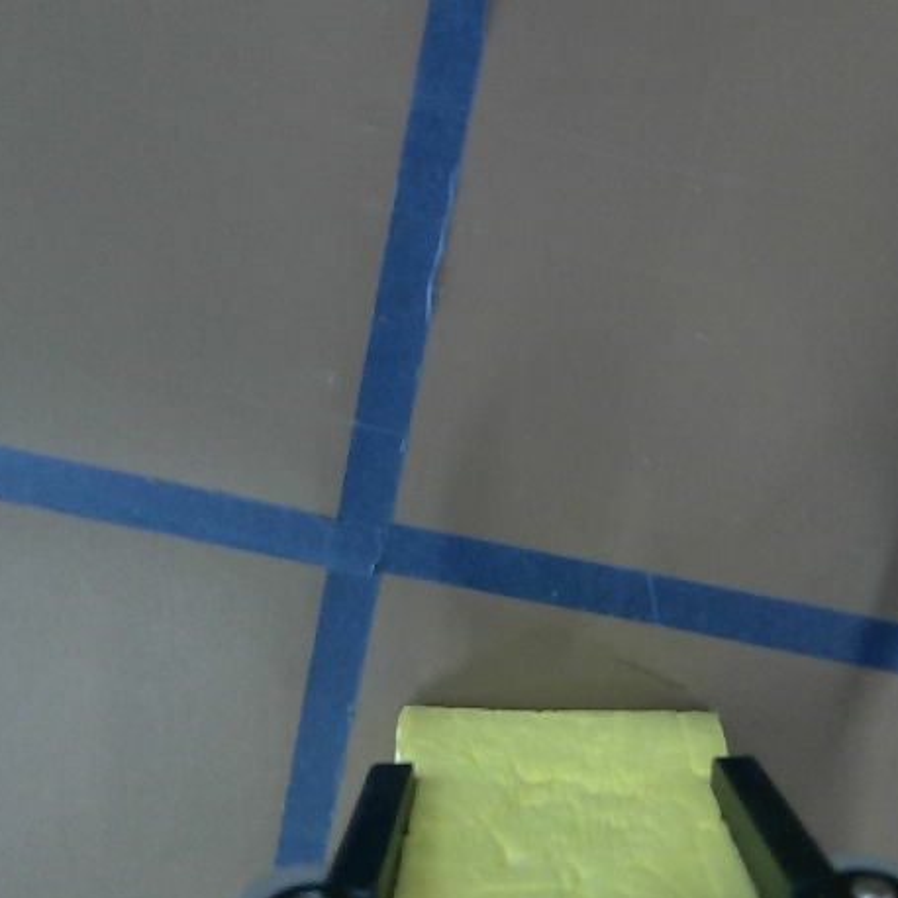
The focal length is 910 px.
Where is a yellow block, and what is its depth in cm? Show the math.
Position in the image: (563, 824)
Endpoints: (412, 824), (722, 824)
Span in pixels = 722 - 412 = 310 px
Physical span ≈ 4.5 cm
Depth = focal length · physical span / span in pixels = 910 · 4.5 / 310 = 13.2 cm
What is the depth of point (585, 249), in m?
0.157
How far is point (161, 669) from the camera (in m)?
0.174
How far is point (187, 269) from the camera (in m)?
0.158
